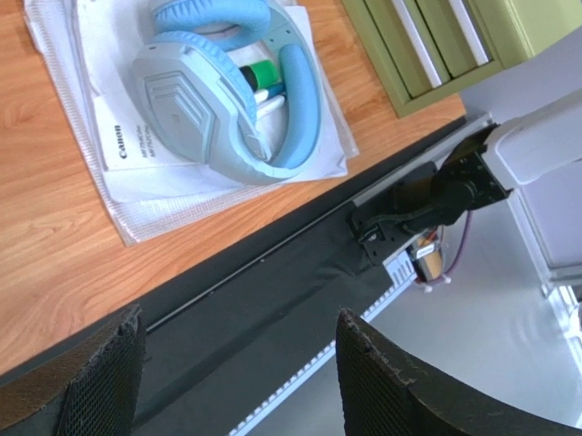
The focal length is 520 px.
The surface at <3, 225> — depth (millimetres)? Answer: Approximately 378 millimetres.
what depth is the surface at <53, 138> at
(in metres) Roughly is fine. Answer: Approximately 0.42 metres.
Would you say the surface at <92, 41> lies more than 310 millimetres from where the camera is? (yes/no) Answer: Yes.
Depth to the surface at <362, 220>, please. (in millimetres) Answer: Approximately 626 millimetres.
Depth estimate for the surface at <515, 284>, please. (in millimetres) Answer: Approximately 841 millimetres.
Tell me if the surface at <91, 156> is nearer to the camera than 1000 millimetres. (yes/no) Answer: Yes.
